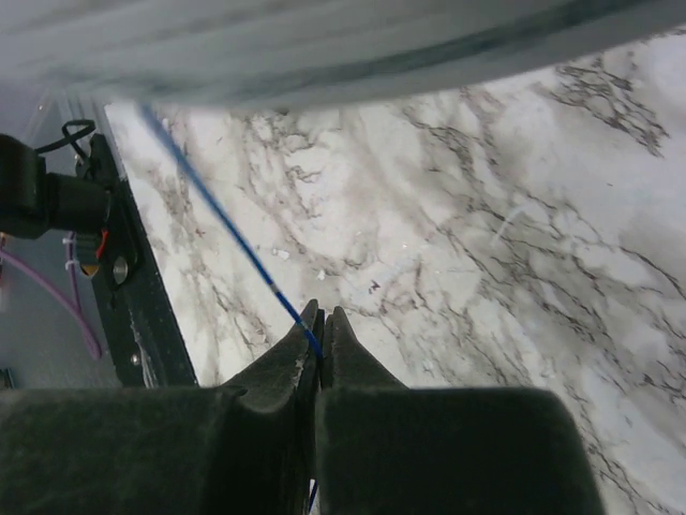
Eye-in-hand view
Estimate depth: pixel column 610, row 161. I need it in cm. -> 20.9
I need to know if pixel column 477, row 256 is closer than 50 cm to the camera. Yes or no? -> yes
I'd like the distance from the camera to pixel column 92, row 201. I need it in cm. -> 46.6
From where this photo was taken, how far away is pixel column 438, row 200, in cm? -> 26.1
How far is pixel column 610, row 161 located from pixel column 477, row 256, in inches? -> 3.2
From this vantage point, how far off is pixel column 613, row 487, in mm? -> 201
